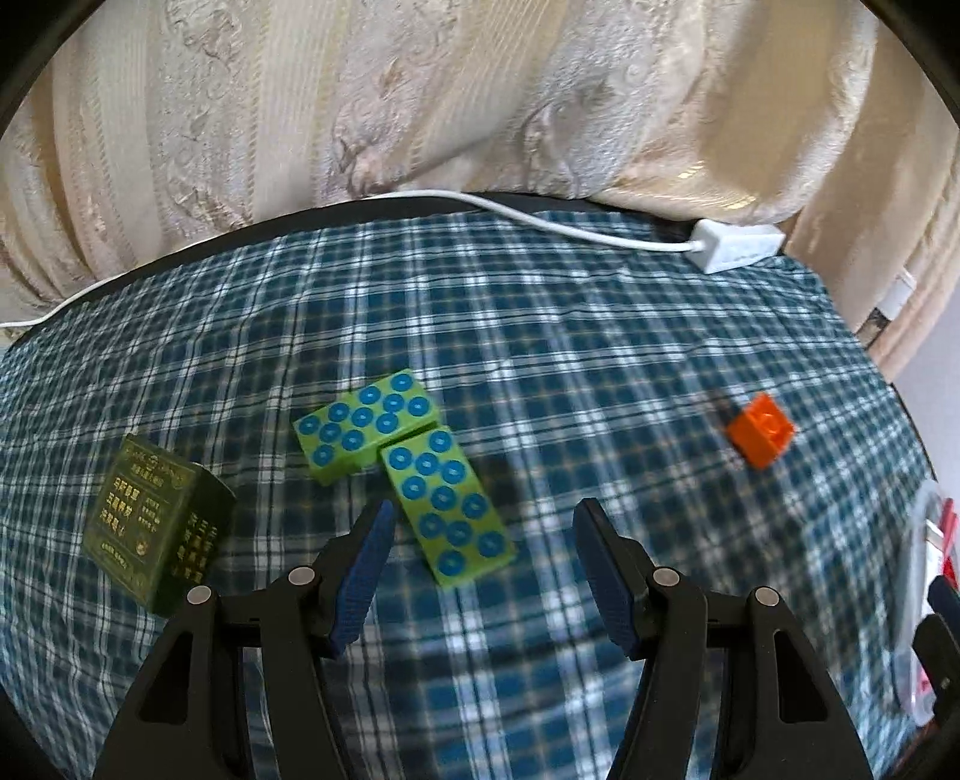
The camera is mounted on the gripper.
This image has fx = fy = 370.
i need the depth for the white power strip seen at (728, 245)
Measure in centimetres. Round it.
25
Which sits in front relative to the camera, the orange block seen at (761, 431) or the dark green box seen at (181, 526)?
dark green box
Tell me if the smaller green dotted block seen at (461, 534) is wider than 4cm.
No.
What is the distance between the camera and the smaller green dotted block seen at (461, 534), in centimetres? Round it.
13
